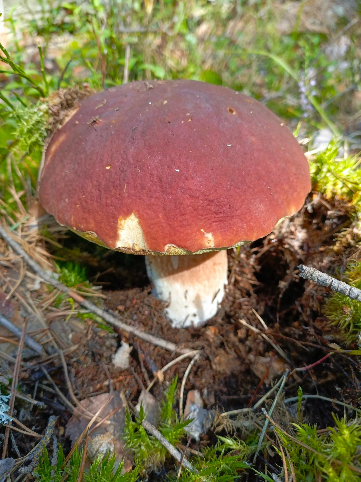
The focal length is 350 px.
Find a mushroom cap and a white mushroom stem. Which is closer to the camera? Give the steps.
Mushroom cap: at (172, 168), depth ≈ 15.3 cm
White mushroom stem: at (189, 285), depth ≈ 22.2 cm
Depths: 15.3 < 22.2
Answer: mushroom cap
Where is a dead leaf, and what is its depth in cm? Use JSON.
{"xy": [104, 431], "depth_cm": 17.6}
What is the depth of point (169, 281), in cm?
22.3
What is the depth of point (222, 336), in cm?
22.8
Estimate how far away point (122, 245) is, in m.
0.157
